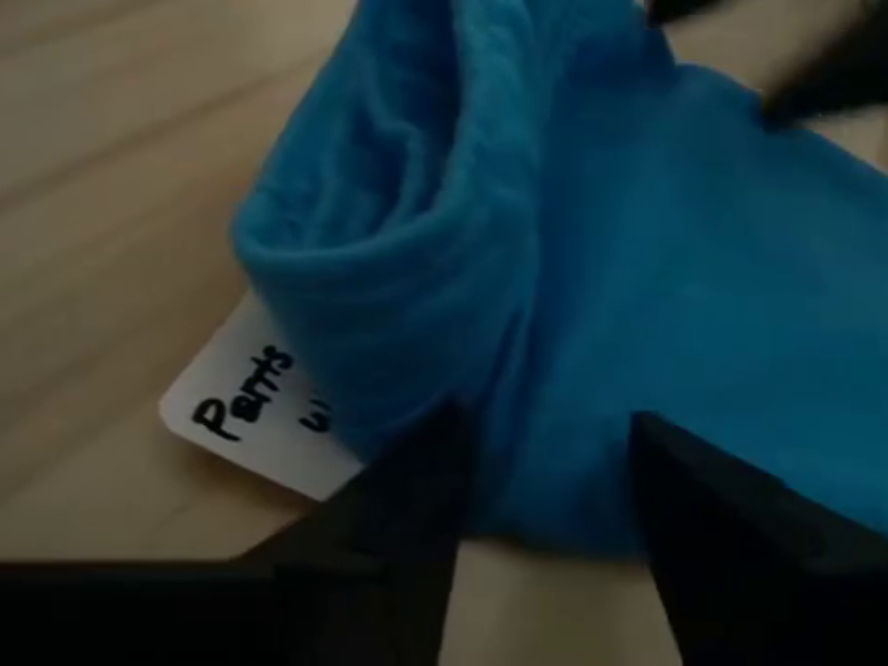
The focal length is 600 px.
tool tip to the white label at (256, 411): 2 inches
